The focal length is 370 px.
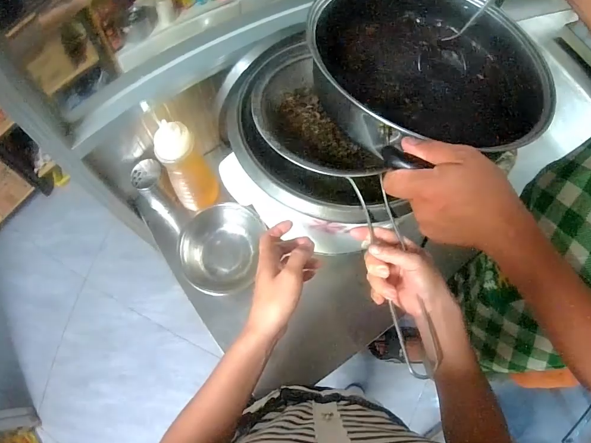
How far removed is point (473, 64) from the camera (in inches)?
18.30

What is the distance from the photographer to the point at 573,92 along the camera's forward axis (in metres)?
0.856

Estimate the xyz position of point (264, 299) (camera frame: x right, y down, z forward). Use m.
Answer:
(-0.032, 0.079, 0.366)

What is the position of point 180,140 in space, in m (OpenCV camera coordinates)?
(-0.176, -0.125, 0.527)

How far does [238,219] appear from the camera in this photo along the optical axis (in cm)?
63.1

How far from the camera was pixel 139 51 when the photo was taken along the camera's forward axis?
1.264 meters

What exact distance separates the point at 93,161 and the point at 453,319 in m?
0.572

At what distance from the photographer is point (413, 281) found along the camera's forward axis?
0.387 metres

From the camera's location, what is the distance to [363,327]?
1294mm

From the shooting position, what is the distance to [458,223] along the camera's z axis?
0.982 ft

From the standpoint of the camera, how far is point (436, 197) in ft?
0.965

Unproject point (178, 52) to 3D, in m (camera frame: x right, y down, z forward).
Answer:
(-0.182, -0.253, 0.486)

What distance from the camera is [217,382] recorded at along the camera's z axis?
0.343 metres

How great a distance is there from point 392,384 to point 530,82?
4.190 ft

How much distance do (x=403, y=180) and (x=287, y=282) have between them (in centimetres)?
15.4
